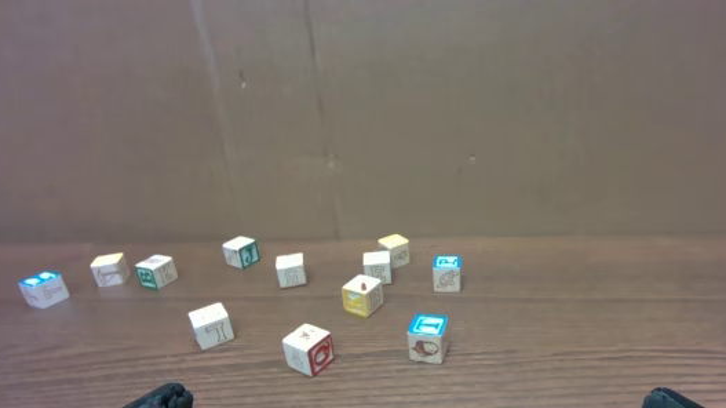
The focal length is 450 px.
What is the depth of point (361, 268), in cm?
56.6
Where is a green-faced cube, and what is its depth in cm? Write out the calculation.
Position in the image: (157, 270)
Edge pixels: (139, 280), (172, 263)
Size in pixels = sqrt((172 - 139)^2 + (280 - 263)^2) = 37 px
True size ≈ 4.2 cm
Distance from the camera = focal length * true size / size in pixels = 450 * 4.2 / 37 = 51.1 cm
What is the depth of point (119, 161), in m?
0.643
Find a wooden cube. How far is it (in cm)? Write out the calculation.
Position in the image: (307, 345)
Edge pixels: (288, 365), (330, 333)
Size in pixels = sqrt((330 - 288)^2 + (365 - 333)^2) = 53 px
True size ≈ 4.6 cm
Distance from the camera = focal length * true size / size in pixels = 450 * 4.6 / 53 = 39.1 cm
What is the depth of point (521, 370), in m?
0.378
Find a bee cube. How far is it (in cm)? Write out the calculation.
Position in the image: (426, 332)
Edge pixels: (427, 314), (427, 361)
Size in pixels = 361 - 314 = 47 px
True size ≈ 4.1 cm
Distance from the camera = focal length * true size / size in pixels = 450 * 4.1 / 47 = 39.3 cm
